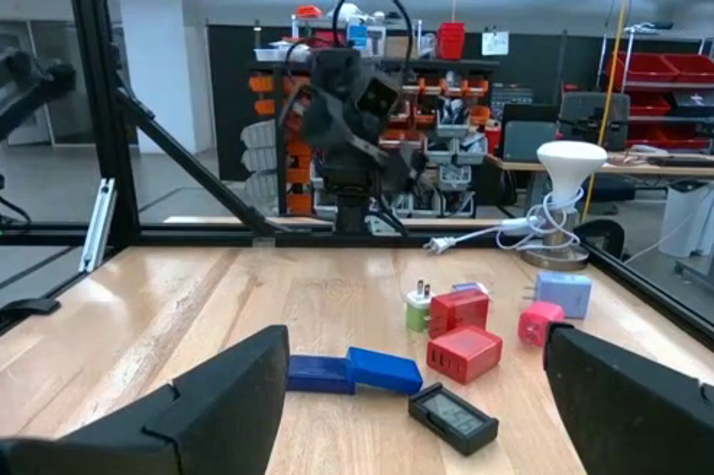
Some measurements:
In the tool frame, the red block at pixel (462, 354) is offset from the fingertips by 0.07 m to the right, 0.16 m down and 0.26 m forward.
